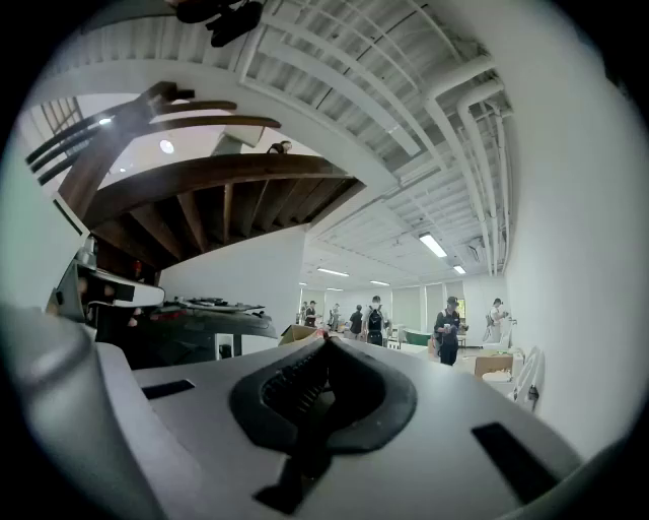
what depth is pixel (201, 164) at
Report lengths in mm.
626 millimeters
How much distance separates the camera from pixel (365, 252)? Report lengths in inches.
154.9 inches
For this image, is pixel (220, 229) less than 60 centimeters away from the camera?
No
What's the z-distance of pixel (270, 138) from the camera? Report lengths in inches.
46.3 inches
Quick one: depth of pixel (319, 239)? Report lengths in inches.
132.5 inches
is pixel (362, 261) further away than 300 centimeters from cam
Yes
